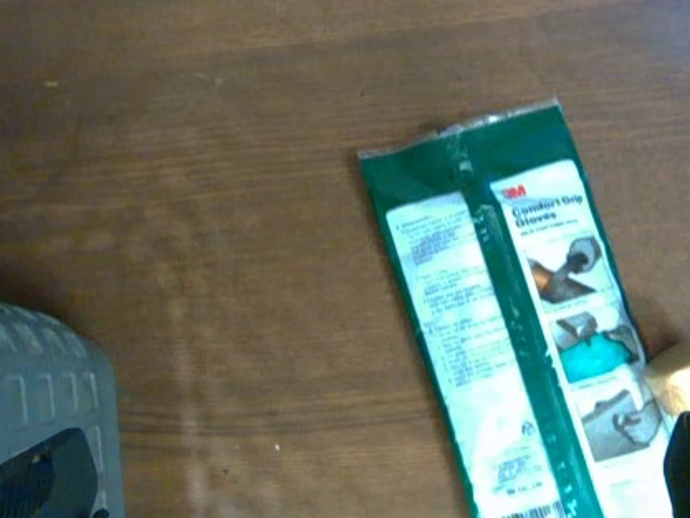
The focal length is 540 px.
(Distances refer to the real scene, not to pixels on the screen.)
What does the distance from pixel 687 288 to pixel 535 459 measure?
0.15 meters

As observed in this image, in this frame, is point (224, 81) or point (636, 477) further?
point (224, 81)

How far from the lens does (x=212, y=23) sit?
40.1cm

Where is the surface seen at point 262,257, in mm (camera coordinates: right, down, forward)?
(-56, -1, 369)

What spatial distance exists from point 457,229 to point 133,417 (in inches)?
9.75

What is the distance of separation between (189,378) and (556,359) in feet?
0.78

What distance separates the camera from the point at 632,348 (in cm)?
31.7

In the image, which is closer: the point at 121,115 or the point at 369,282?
the point at 369,282

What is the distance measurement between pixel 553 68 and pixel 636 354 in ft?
0.65

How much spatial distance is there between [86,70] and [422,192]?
26.7 cm

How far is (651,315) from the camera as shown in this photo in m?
0.33

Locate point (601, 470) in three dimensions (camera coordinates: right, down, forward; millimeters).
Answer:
(152, 126, 308)

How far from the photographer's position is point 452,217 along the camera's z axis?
13.55 inches

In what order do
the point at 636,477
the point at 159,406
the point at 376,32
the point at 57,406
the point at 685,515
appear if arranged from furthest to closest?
the point at 376,32 > the point at 159,406 > the point at 636,477 > the point at 57,406 > the point at 685,515

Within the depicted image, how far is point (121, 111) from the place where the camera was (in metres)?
0.40

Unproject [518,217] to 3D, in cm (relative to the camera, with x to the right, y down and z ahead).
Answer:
(11.1, -2.6, 33.8)

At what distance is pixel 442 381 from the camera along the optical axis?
33.0cm

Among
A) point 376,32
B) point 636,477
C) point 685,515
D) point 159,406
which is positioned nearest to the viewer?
point 685,515

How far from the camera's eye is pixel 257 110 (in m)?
0.39

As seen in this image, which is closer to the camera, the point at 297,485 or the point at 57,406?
the point at 57,406

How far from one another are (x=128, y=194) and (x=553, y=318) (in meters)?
0.30

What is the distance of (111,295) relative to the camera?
377 mm

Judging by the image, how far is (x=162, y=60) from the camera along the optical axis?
1.316ft
